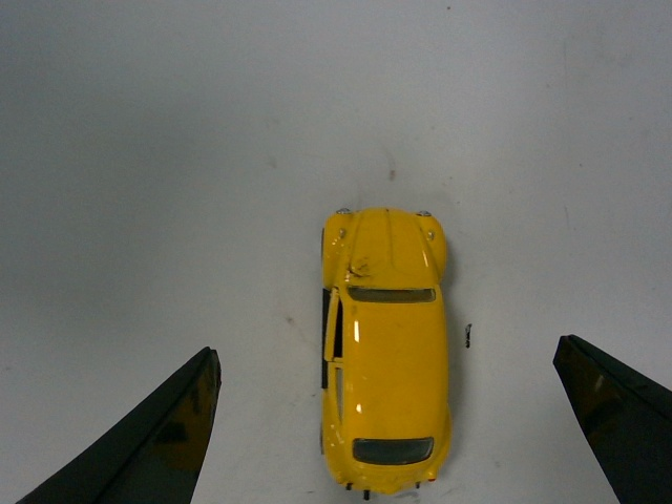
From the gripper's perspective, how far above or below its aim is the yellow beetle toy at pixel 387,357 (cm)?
Down by 2.4 cm.
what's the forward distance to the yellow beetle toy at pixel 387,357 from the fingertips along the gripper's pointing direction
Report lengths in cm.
2.3 cm.
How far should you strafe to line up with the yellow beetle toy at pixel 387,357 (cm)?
Right by 0.8 cm.
